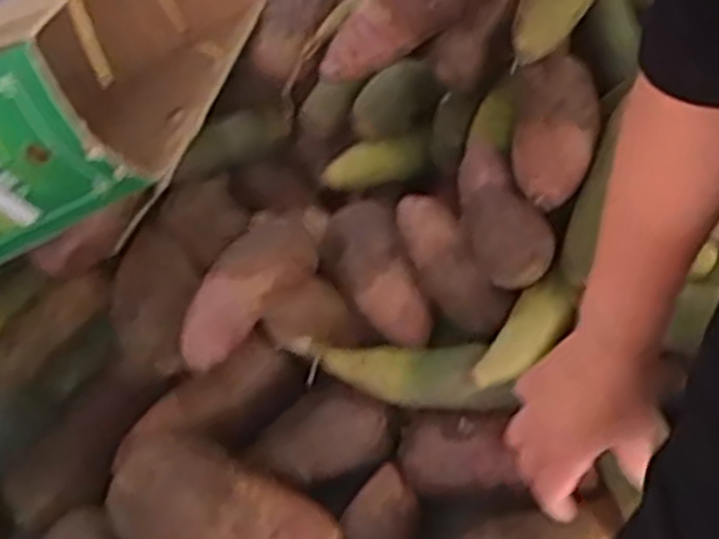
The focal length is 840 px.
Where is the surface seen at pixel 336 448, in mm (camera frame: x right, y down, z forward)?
(-13, 140, 702)

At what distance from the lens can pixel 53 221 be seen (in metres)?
0.698

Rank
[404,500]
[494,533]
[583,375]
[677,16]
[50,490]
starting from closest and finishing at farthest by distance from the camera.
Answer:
[677,16], [583,375], [494,533], [404,500], [50,490]

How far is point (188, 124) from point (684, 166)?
0.470 metres

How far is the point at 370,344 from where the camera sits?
2.357 ft

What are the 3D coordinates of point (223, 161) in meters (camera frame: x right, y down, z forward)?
(-0.136, -0.115, 0.912)

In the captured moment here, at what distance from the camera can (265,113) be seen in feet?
3.001

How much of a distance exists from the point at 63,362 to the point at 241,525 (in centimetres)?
30.1

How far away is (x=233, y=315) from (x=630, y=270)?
336 mm

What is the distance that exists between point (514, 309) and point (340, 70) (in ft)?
0.887

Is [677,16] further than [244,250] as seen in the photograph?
No

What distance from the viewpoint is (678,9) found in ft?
1.157

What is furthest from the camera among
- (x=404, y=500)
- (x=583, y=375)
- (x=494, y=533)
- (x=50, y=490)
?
(x=50, y=490)

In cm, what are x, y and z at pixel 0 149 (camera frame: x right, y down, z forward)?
(-24.9, -8.9, 65.3)

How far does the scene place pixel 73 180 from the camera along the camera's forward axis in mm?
670

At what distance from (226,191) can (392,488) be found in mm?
362

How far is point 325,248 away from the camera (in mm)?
773

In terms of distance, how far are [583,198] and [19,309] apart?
1.869 ft

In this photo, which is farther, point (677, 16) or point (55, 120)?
point (55, 120)

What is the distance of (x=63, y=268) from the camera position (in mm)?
891

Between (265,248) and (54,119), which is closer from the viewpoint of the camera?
(54,119)

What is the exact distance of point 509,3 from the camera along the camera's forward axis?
29.98 inches

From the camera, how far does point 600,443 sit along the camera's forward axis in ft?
1.633
